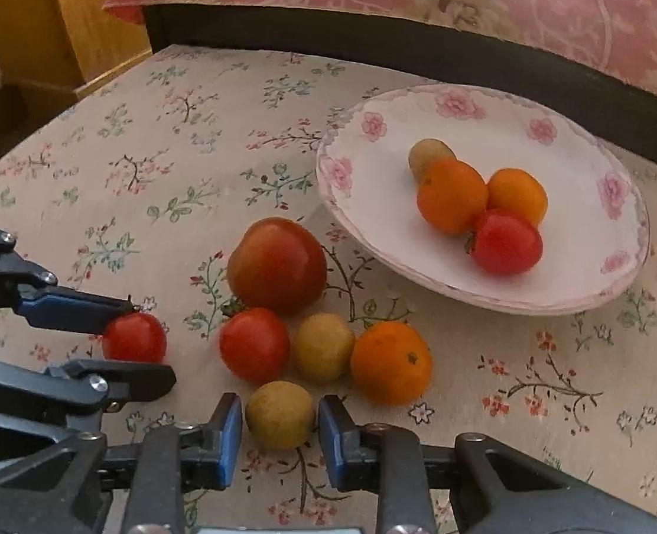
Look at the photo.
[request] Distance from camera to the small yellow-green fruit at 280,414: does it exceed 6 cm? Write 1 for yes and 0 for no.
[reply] 1
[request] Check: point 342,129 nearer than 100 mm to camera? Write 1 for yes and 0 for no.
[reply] 0
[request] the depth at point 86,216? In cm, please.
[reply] 25.2 cm.
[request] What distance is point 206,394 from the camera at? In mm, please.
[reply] 176 mm.
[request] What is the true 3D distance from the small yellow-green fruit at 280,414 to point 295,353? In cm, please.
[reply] 2.9 cm.
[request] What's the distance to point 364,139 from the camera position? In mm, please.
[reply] 256 mm.
